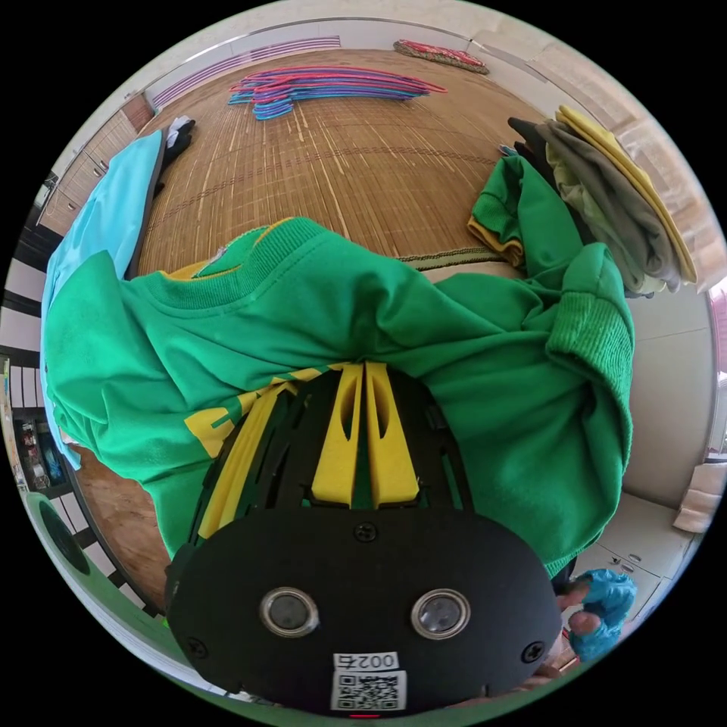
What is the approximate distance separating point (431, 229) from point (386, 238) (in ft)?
0.191

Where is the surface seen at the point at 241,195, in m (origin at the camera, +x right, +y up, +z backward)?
(-0.171, 0.236, -0.202)

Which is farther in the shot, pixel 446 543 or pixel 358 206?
pixel 358 206

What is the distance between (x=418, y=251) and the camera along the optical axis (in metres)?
0.206

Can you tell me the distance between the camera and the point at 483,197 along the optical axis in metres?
0.197

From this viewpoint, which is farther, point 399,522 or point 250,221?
point 250,221

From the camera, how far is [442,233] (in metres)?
0.212

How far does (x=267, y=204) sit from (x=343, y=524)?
31.2 cm

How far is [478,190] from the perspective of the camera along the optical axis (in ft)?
0.761

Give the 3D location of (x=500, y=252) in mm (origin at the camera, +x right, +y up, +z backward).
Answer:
(165, 142, -208)

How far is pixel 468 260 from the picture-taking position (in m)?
0.210

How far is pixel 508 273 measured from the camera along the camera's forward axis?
0.701ft

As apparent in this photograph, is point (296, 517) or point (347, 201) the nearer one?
point (296, 517)

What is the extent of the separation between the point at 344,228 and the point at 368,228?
0.085 ft

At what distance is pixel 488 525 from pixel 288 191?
34.1cm

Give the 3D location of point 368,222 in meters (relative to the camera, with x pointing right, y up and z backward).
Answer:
(0.002, 0.163, -0.206)

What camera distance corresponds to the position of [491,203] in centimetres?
19.5

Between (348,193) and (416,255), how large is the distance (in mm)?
121

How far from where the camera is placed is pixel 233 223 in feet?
0.647

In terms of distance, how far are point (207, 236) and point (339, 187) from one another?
18.0 cm

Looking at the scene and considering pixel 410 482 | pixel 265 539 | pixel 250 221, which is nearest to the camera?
pixel 265 539

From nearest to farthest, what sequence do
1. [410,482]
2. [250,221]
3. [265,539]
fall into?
[265,539]
[410,482]
[250,221]

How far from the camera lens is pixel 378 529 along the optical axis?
45 millimetres
